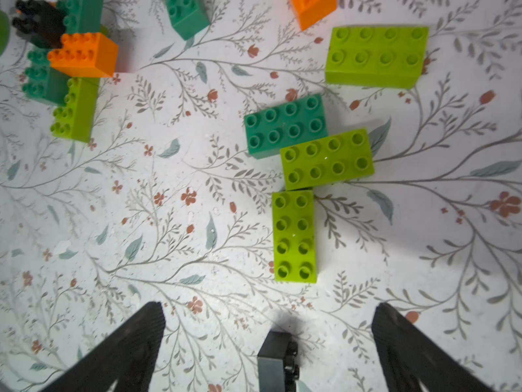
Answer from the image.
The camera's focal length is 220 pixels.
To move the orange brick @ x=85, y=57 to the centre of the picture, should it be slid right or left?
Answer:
Right
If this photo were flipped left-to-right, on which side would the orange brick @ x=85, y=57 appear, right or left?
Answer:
Right
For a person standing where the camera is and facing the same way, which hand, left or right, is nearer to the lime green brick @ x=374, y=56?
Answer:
Right
